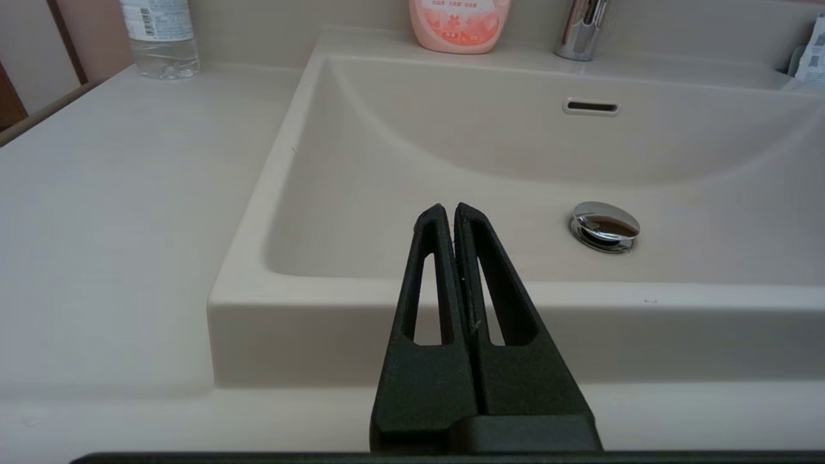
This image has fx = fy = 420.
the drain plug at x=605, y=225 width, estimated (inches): 3
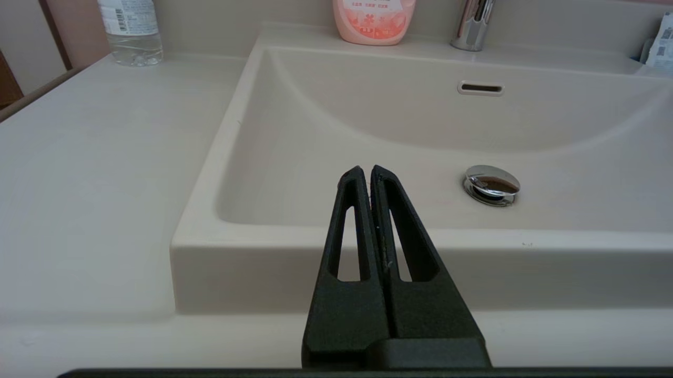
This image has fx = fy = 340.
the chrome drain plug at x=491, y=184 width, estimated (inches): 3
